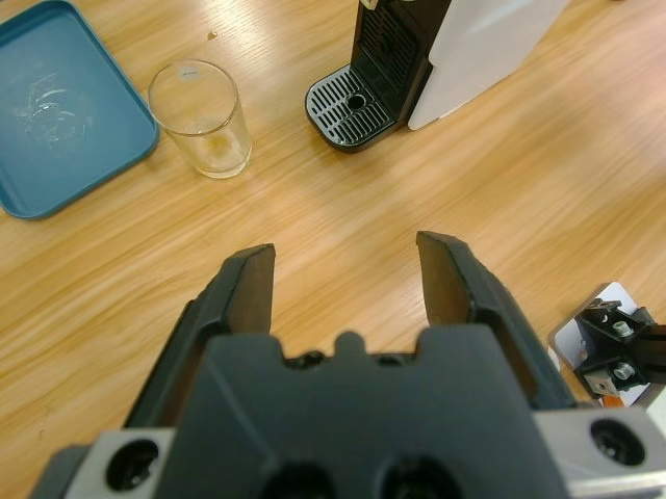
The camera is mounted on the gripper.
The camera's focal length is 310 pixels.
### Which sits further from the lens, the spot at pixel column 14, row 57 or the spot at pixel column 594, row 109?
the spot at pixel column 594, row 109

### Need depth of the spot at pixel column 299, row 247 from the camera.
32.2 cm

### What's the range from the camera to the spot at pixel column 33, row 283?
29.0 cm

### depth of the spot at pixel column 188, row 288
30.4 cm

### what's the real distance the spot at pixel column 180, row 305 to the spot at pixel column 126, row 29
32.5 cm

### What distance separates the spot at pixel column 180, row 305 from the camera?
30.0 cm

### camera to the spot at pixel column 126, row 29 distance pls
34.4 cm

